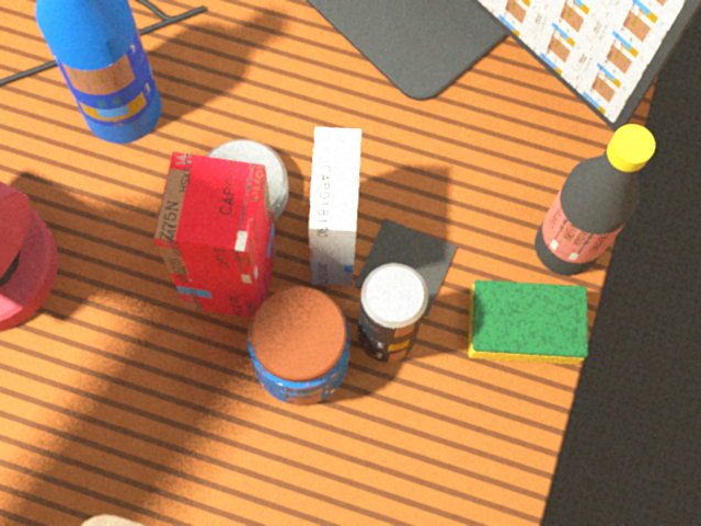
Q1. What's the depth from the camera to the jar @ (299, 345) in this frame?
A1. Around 87.8 centimetres

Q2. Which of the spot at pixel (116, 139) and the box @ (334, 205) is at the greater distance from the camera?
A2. The spot at pixel (116, 139)

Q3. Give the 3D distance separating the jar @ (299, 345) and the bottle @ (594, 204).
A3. Around 26.0 centimetres

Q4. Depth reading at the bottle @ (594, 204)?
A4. Around 86.2 centimetres

